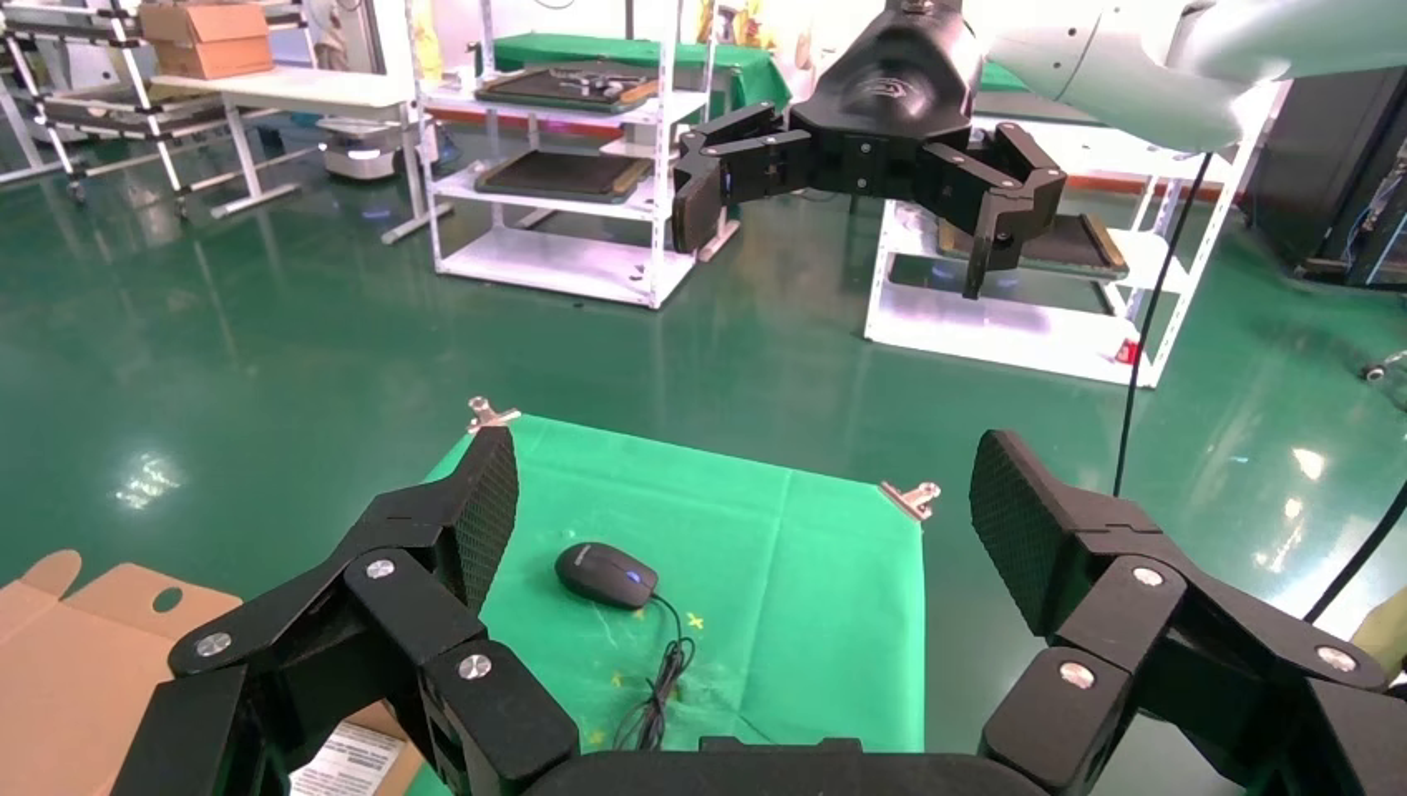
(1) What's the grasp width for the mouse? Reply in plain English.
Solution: About 56 mm, judging by the image.
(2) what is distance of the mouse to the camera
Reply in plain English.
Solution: I'd say 708 mm.
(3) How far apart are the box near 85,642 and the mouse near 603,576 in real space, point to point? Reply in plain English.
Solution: They're about 432 mm apart.
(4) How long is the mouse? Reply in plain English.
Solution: It's 98 mm long.
